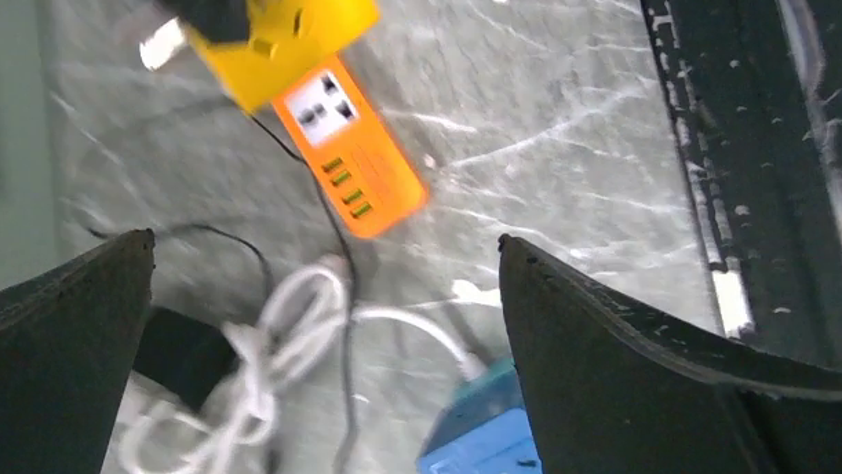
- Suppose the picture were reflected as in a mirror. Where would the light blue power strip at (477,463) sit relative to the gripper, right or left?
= left
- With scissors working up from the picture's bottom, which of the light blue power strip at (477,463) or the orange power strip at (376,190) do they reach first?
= the light blue power strip
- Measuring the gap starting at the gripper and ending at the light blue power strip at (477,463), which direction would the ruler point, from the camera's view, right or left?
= right
